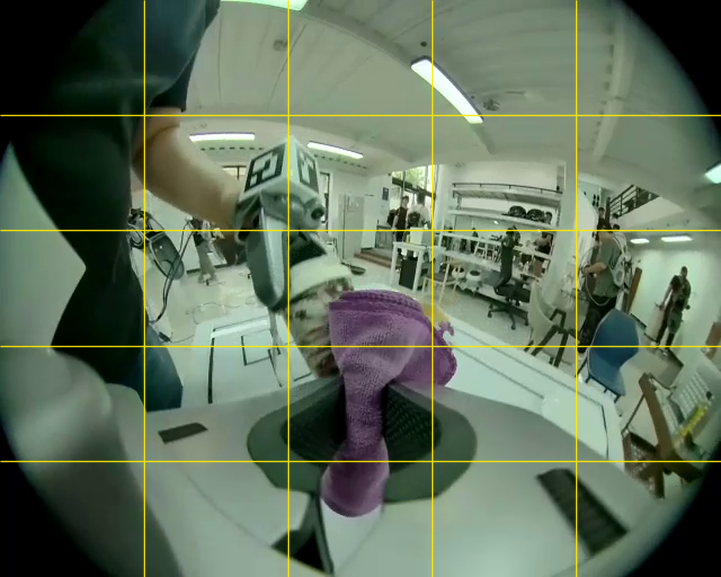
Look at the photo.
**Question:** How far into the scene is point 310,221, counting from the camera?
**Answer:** 0.20 m

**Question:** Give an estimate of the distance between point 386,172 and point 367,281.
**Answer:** 3.70 m

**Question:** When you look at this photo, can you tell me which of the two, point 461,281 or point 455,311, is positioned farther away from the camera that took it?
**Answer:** point 461,281

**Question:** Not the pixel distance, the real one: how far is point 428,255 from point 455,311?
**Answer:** 1.07 m

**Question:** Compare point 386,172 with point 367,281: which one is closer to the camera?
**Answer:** point 367,281

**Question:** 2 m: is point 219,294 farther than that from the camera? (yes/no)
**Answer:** yes

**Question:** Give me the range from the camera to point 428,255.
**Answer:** 2.84 m

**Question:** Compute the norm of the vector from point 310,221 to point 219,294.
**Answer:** 3.48 m

